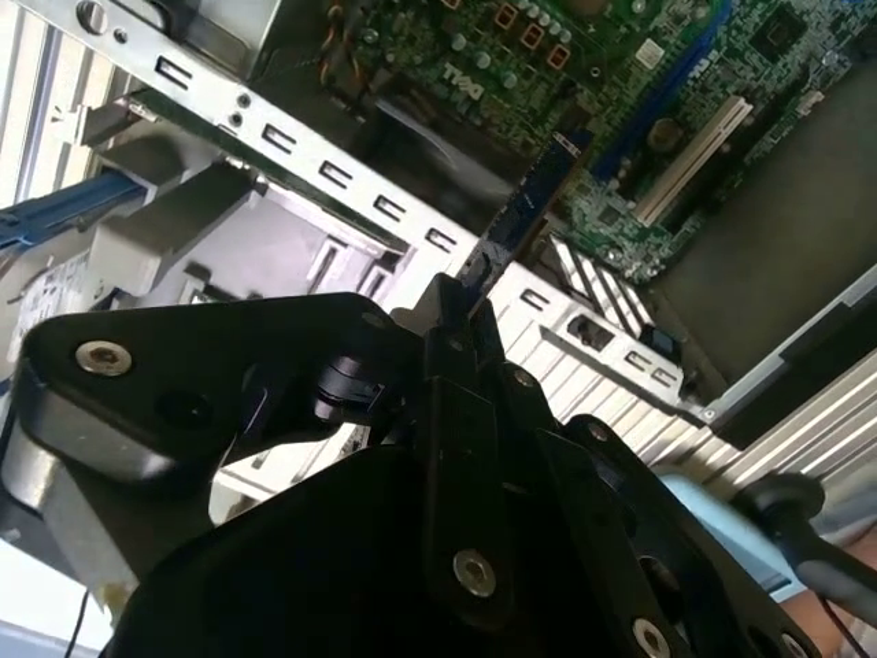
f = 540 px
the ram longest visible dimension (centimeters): 5.0
